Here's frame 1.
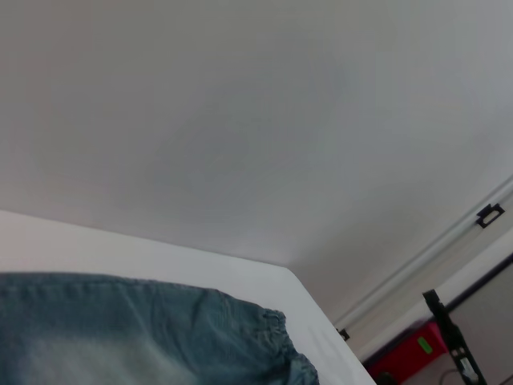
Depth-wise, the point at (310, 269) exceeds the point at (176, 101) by 0.564 m.
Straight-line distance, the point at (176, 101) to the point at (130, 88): 0.051 m.
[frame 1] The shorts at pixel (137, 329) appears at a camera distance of 0.460 m.
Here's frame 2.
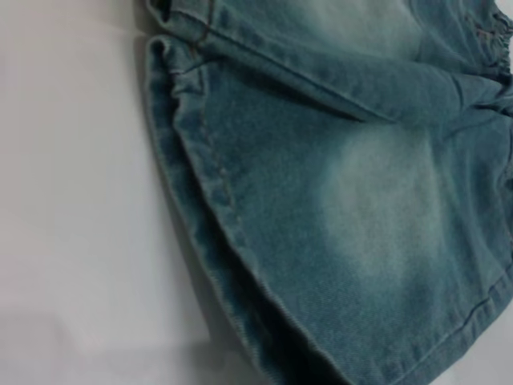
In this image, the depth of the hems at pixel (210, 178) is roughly 0.194 m.
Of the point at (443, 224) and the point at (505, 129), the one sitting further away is the point at (505, 129).
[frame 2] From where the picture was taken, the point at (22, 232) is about 0.145 m away.
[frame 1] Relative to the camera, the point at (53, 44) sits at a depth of 0.354 m.
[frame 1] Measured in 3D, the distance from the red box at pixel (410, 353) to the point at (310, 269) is 1.762 m.
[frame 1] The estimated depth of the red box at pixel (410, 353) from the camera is 2.513 m.
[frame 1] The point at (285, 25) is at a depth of 0.468 m.
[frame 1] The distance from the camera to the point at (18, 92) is 0.371 m.
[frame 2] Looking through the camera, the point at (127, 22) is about 0.187 m away.
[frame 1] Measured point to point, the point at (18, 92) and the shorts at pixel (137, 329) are 0.232 m apart.
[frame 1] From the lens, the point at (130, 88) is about 0.422 m away.
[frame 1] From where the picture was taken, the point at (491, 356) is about 2.401 m away.
